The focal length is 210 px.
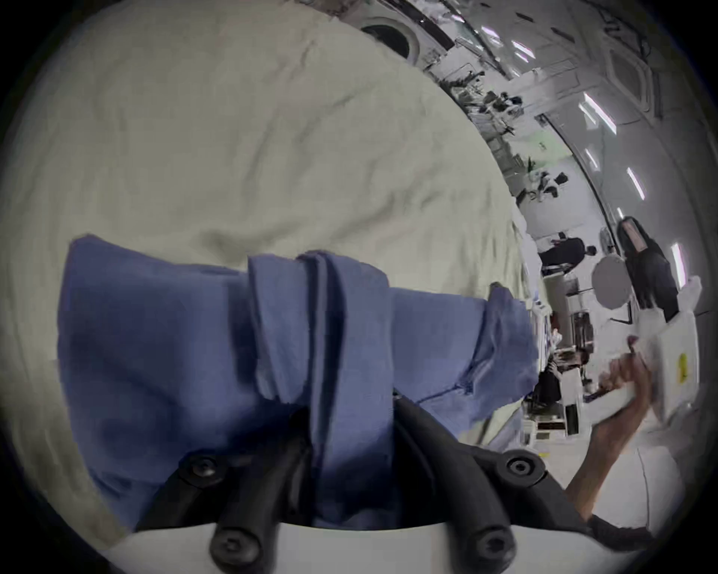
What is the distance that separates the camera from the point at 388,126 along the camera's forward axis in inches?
7.43

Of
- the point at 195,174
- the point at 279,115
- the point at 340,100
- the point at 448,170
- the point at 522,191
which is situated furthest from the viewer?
the point at 522,191

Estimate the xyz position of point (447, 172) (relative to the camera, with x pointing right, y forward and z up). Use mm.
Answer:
(125, 258, 164)

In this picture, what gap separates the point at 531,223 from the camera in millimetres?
3437

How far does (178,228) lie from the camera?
73 mm

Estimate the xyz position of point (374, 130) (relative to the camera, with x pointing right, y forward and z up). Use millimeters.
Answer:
(14, 170, 152)

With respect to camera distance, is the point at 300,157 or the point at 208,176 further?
the point at 300,157

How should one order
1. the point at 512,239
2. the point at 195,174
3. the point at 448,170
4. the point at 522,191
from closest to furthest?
the point at 195,174 → the point at 448,170 → the point at 512,239 → the point at 522,191

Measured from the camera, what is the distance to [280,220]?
0.108m

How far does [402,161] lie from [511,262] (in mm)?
359

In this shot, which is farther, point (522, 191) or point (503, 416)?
point (522, 191)

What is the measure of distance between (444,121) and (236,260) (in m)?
0.497

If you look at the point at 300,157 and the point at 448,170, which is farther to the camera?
the point at 448,170

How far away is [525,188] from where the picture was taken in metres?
2.873

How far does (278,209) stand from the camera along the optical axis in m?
0.108

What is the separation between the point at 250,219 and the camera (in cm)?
9.8

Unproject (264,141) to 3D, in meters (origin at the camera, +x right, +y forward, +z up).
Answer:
(-0.059, 0.104, 0.091)

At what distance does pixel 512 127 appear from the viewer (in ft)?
12.344

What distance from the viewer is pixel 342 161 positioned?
0.460 ft

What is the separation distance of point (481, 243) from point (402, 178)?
6.94 inches

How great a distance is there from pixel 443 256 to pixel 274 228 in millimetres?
166

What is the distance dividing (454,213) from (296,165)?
0.660 ft

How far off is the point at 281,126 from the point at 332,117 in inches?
2.09
